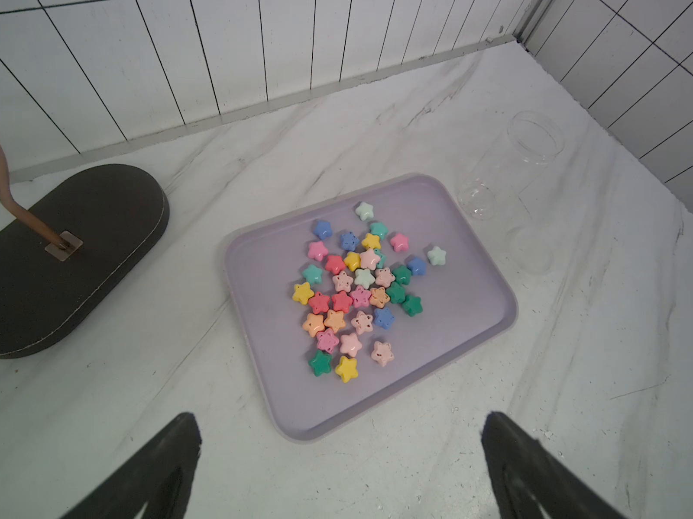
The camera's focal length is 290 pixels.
Input: What's the distance to the lilac tray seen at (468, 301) from the camera position (metres)? Roughly is fine.
Output: Approximately 0.35 meters
Input: Is the lilac tray left or right of the robot hand?
Output: Right
